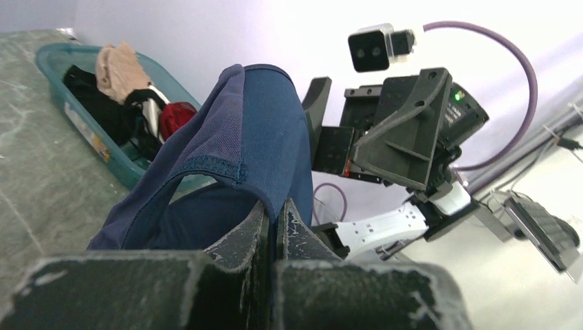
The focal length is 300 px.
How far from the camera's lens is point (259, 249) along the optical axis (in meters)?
0.082

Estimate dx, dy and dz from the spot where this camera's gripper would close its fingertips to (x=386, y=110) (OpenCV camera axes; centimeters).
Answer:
(9.3, -6.9, 12.1)

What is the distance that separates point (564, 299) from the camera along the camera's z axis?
2.972 ft

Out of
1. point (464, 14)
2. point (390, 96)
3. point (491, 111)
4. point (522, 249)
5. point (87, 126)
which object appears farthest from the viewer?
point (522, 249)

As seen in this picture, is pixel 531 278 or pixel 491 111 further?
pixel 531 278

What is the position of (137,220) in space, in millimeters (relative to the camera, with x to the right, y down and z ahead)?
(-70, 24, 135)

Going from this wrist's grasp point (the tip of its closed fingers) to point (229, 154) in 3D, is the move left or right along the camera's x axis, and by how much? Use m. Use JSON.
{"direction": "left", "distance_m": 0.018}

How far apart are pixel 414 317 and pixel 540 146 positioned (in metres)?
0.760

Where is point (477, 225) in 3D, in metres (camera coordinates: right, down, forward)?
(0.531, 0.166, 0.837)

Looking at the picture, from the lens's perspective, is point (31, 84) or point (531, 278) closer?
point (31, 84)

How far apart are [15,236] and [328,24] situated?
0.620m

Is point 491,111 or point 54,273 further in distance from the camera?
point 491,111

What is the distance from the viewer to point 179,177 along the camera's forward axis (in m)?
0.123

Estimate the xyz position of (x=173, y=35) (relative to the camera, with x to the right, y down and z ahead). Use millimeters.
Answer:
(-276, -310, 695)

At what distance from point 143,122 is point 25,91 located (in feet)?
0.722

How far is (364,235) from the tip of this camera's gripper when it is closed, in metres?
0.415

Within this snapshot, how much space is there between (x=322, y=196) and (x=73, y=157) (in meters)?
0.573

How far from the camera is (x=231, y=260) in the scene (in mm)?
72

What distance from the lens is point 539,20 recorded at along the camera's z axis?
549 millimetres

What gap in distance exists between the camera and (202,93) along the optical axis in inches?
29.48

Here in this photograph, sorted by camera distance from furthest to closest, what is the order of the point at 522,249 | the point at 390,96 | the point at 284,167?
the point at 522,249
the point at 390,96
the point at 284,167

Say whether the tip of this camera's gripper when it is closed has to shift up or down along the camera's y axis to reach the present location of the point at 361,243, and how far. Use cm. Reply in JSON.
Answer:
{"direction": "down", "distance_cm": 11.5}

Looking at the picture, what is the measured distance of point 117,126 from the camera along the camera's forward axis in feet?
1.689

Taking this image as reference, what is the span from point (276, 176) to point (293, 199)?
2.5 centimetres

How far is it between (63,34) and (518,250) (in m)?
1.348

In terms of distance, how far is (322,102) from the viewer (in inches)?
12.13

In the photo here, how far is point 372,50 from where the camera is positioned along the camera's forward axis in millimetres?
297
